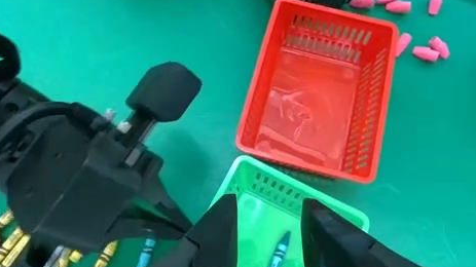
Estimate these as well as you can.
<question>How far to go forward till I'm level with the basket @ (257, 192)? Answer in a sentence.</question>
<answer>The approach-axis offset between the TCP and the basket @ (257, 192) is 17.6 centimeters.</answer>
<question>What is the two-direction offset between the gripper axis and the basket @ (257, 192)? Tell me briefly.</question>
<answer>Go 0.7 centimeters right and 8.0 centimeters down.</answer>
